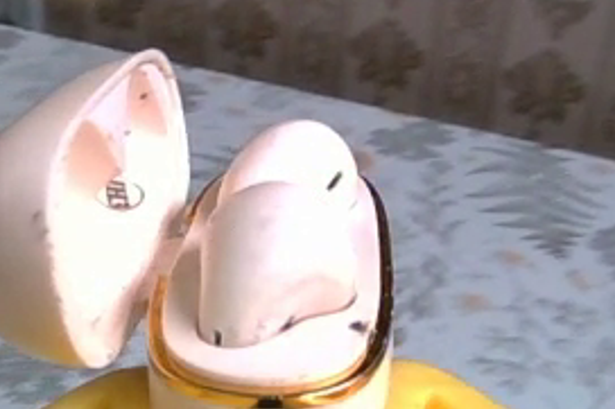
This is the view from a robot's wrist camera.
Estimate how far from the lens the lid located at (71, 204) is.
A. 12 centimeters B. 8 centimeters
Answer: B. 8 centimeters
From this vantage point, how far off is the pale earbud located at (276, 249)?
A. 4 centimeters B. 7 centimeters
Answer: B. 7 centimeters
